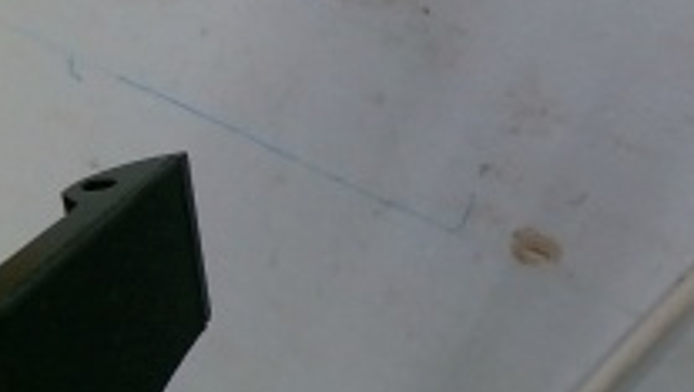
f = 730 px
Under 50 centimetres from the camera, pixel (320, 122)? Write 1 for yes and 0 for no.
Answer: 1
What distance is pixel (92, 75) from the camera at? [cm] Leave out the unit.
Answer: 26.4
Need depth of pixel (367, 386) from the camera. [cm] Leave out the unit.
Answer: 24.4
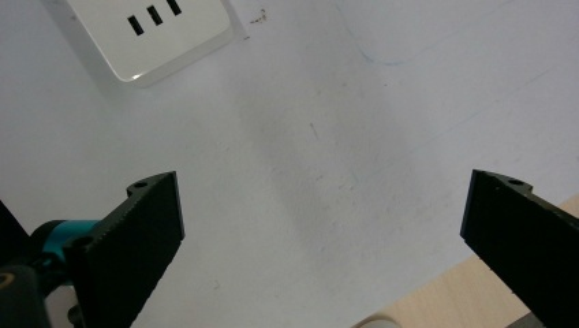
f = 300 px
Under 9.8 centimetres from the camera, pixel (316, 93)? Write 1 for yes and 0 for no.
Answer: 0
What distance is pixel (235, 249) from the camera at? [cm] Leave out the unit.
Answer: 25.0
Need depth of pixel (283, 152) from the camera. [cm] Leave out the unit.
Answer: 24.4
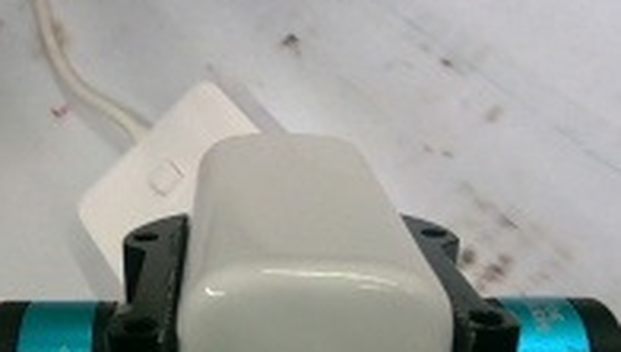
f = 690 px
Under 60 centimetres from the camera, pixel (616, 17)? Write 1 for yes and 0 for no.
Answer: 1
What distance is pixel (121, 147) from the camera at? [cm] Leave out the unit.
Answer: 34.6
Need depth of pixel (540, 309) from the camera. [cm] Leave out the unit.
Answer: 9.1
